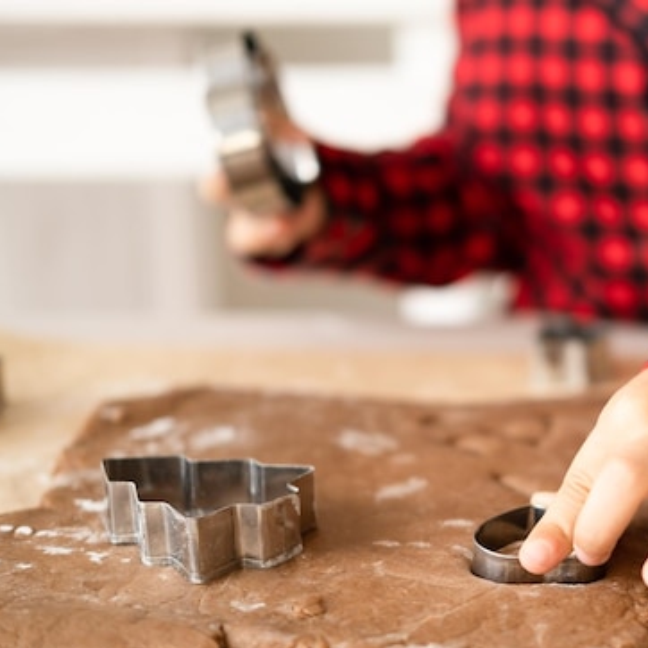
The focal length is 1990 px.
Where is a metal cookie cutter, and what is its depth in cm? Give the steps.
Pixel: (208, 512)
Edges: (106, 507), (314, 518)
Apparent size = √((314 - 106)² + (518 - 507)²) = 208 px
True size ≈ 7.0 cm
Depth = focal length × true size / apparent size = 1990 × 7.0 / 208 = 67.0 cm
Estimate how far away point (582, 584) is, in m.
0.645
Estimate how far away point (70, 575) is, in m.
0.658
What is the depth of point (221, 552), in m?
0.656
